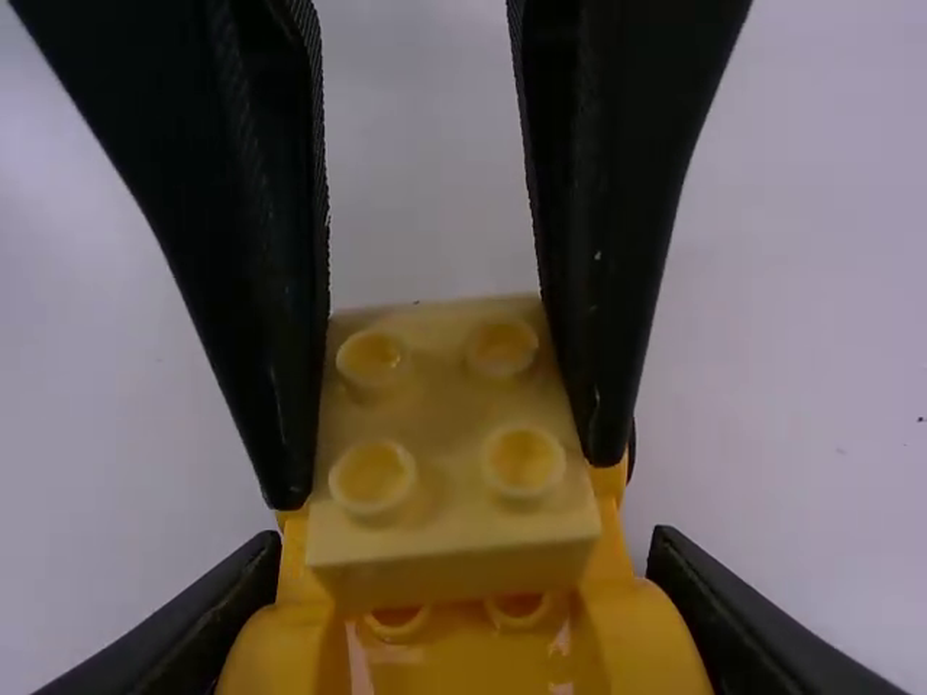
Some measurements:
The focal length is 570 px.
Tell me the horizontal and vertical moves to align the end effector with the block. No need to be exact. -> 0cm to the left, then 3cm up
